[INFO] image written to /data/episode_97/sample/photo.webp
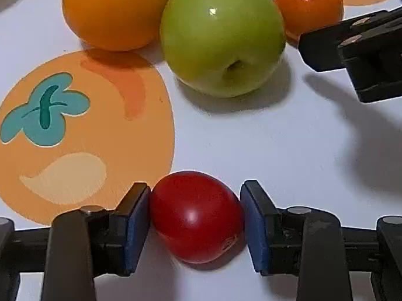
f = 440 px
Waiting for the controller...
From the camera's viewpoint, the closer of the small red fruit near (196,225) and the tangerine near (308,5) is the small red fruit.
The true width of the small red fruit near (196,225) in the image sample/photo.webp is 1 inch.
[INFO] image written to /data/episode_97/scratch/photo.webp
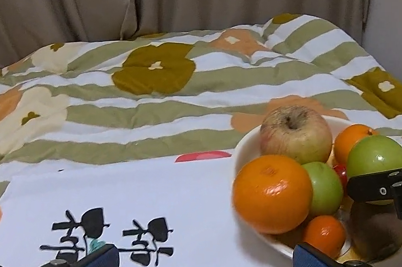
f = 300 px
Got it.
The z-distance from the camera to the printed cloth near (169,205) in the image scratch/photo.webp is 11 inches.
